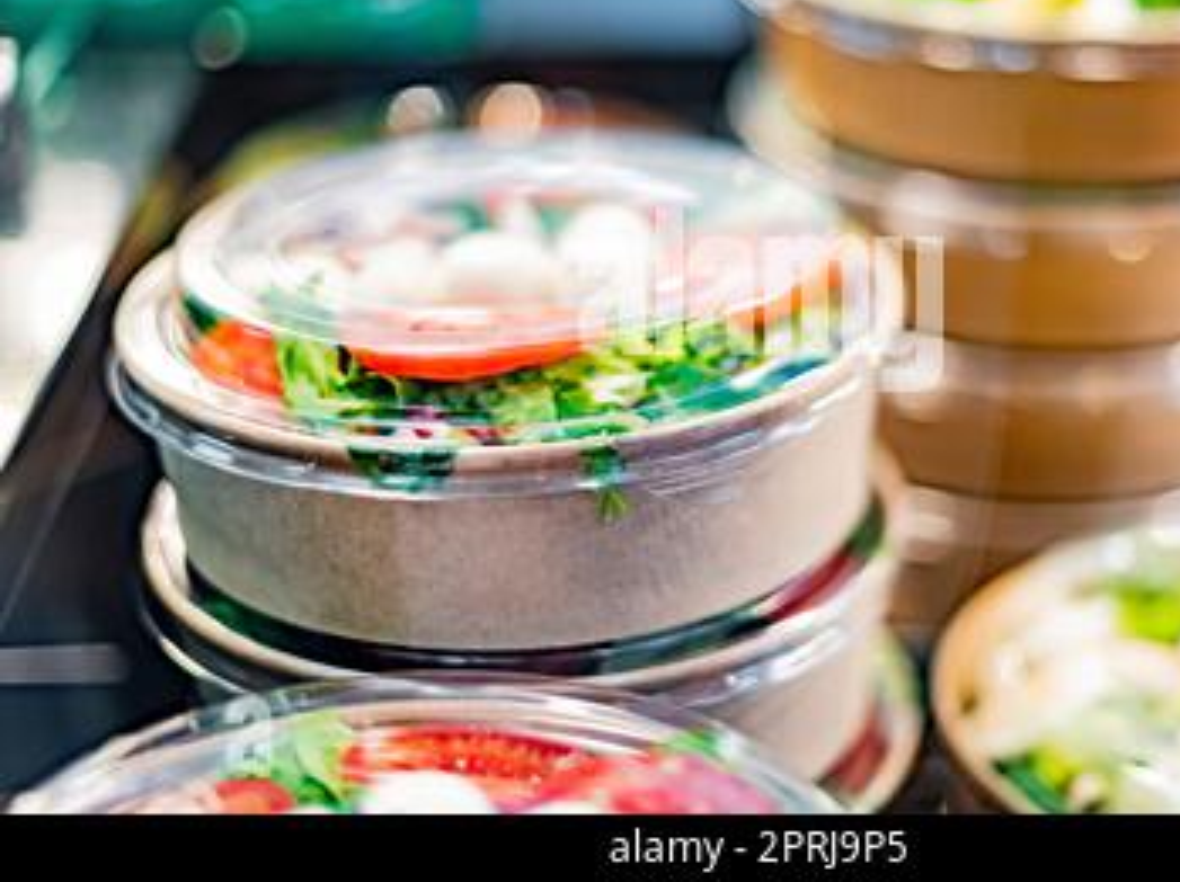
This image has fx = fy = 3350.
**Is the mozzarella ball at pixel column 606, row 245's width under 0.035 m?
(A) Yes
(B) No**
A

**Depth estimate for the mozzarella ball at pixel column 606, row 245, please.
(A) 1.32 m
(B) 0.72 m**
B

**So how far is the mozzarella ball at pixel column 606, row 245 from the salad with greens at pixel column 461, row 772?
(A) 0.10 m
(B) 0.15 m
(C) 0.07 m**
B

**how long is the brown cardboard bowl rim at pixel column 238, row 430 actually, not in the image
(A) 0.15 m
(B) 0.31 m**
A

